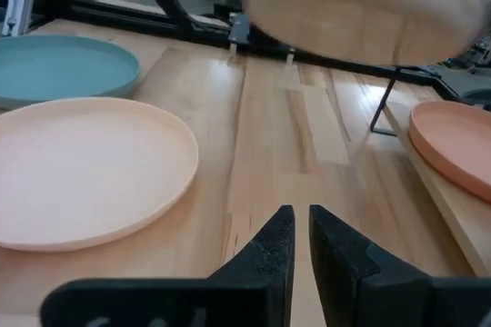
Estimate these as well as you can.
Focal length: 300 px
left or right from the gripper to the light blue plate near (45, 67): left
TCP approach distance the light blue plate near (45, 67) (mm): 282
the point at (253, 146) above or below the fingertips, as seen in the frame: above
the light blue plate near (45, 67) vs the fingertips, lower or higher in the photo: higher
